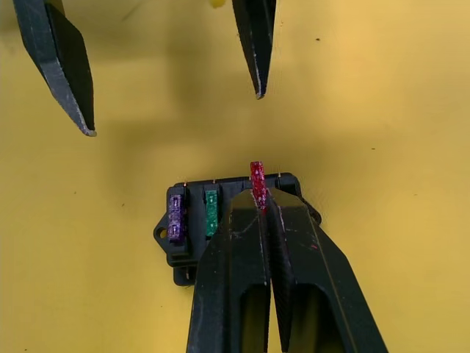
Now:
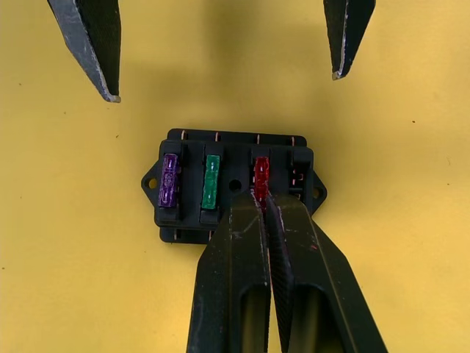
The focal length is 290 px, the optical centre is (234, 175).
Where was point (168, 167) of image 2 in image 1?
moved
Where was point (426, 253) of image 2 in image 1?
[384, 239]
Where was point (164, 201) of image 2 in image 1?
moved
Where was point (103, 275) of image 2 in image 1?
[91, 309]
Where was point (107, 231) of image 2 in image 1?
[94, 266]
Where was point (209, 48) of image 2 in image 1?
[172, 101]
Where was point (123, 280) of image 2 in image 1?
[110, 311]
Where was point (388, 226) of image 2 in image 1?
[346, 221]
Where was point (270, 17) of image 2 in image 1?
[219, 72]
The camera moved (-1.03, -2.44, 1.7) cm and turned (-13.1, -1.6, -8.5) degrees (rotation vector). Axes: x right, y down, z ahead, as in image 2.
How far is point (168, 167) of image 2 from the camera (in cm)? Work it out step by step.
In image 1: it moved, so can't triangulate
Estimated depth: about 11.5 cm
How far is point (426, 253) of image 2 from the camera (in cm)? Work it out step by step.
In image 1: (384, 239)
Lens distortion: small
Without the rotation = (384, 239) rotated by (13.1, 1.6, 8.5) degrees = (383, 194)
Shift in y = 194 - 253 = -59 px
Pixels from centre = 194 - 175 = 19 px
Depth = (focal length * move down - pixels from centre * move ahead) / shift = (290 * (-2.44) - 19 * 1.7) / (-59) = (-707.6 - 32.3) / (-59) = -739.9 / (-59) = 12.5 cm
